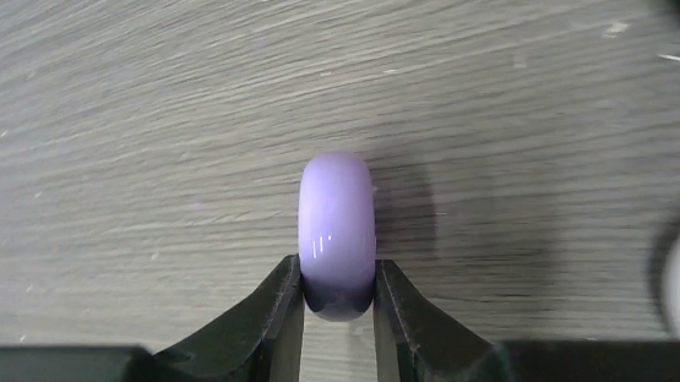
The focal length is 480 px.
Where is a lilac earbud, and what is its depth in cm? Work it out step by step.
Location: (335, 198)
Edge pixels: (333, 152), (340, 319)
Span in the image = √((340 − 333)² + (319 − 152)²) = 167 px
Physical span ≈ 4.6 cm
Distance from the camera = focal length × physical span / span in the image = 480 × 4.6 / 167 = 13.2 cm
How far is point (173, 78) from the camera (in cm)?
21.8
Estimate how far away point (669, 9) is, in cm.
12.6
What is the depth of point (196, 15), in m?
0.212
